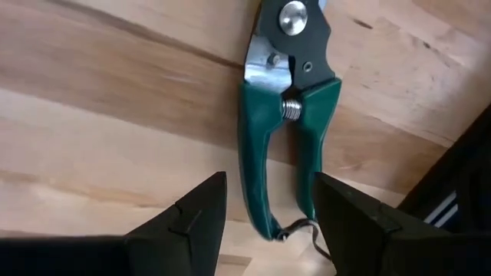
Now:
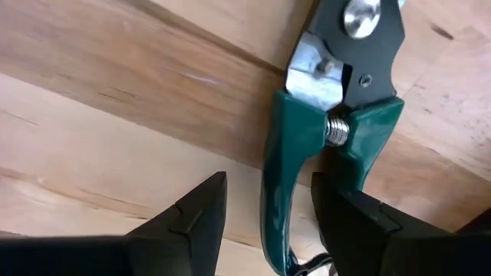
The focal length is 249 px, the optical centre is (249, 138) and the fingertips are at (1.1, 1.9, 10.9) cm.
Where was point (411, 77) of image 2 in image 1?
[346, 60]
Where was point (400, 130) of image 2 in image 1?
[345, 104]
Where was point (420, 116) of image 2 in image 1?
[360, 91]
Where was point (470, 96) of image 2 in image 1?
[396, 72]
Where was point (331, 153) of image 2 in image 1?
[290, 127]
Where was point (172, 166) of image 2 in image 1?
[164, 157]
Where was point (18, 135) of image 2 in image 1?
[30, 142]
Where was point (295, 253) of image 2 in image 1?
[277, 218]
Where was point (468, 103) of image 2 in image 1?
[395, 78]
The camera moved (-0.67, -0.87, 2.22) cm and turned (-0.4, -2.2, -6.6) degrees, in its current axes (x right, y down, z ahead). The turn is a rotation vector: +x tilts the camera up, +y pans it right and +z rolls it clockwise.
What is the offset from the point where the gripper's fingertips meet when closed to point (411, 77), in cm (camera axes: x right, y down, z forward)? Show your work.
In image 1: (346, 60)
Lens distortion: small
Without the rotation = (346, 60) rotated by (0.4, 2.2, 6.6) degrees = (366, 69)
Parallax in x = 366 - 411 = -45 px
Pixels from centre = 366 - 249 = 117 px
Depth = (focal length · move right - pixels from centre · move ahead) / parallax = (249 · (-0.67) - 117 · 2.22) / (-45) = (-166.83 - 259.74) / (-45) = -426.57 / (-45) = 9.5 cm
Right of the camera = (x - centre x) · depth / focal length = (411 - 249) · 9.5 / 249 = 6.2 cm
Down from the camera = (y - centre y) · depth / focal length = (77 - 138) · 9.5 / 249 = -2.3 cm
Offset = (right, down, depth) - fingertips = (6.2, -2.3, 9.5) - (1.1, 1.9, 10.9) = (5.1, -4.2, -1.4) cm
If I closed now, would that point be between the fingertips? no
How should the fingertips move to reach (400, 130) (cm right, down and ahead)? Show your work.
In image 1: (345, 104)
Lens distortion: small
Without the rotation = (345, 104) rotated by (0.4, 2.2, 6.6) degrees = (360, 114)
Parallax in x = 360 - 400 = -40 px
Pixels from centre = 360 - 249 = 111 px
Depth = (focal length · move right - pixels from centre · move ahead) / parallax = (249 · (-0.67) - 111 · 2.22) / (-40) = (-166.83 - 246.42) / (-40) = -413.25 / (-40) = 10.3 cm
Right of the camera = (x - centre x) · depth / focal length = (400 - 249) · 10.3 / 249 = 6.2 cm
Down from the camera = (y - centre y) · depth / focal length = (130 - 138) · 10.3 / 249 = -0.3 cm
Offset = (right, down, depth) - fingertips = (6.2, -0.3, 10.3) - (1.1, 1.9, 10.9) = (5.1, -2.2, -0.6) cm
If I closed now, would that point be between the fingertips? no
